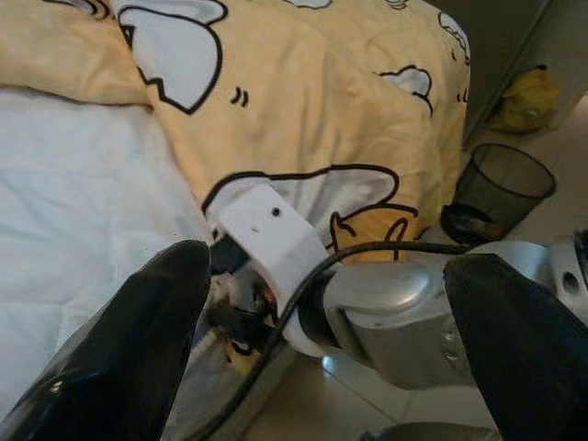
What is the distance between the camera and the surface at (96, 197), in metres? The estimated depth of the surface at (96, 197) from the camera is 0.27 meters.
From where the camera stands, is the surface at (456, 311) or the surface at (39, 121) closer? Between the surface at (456, 311) and the surface at (39, 121), the one more in the foreground is the surface at (456, 311).
Compute the norm of the vector from the surface at (96, 197) to the surface at (456, 311). (Unit: metres) The straight-line distance between the surface at (96, 197) and the surface at (456, 311) is 0.26 meters.
In this picture, how far from the camera is the surface at (290, 200), in metres? Looking through the camera, the surface at (290, 200) is about 0.34 meters away.
Camera-to-surface at (186, 275) range, in metres? The distance between the camera and the surface at (186, 275) comes out to 0.09 meters.
